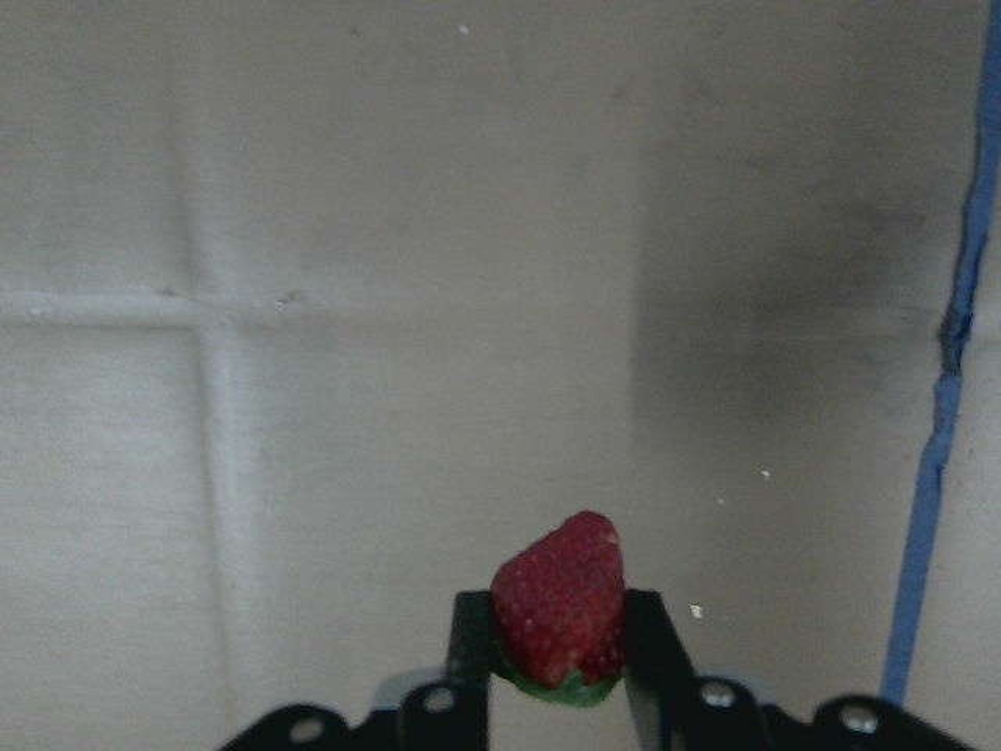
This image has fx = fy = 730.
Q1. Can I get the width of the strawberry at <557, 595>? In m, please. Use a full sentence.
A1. The breadth of the strawberry at <557, 595> is about 0.026 meters.

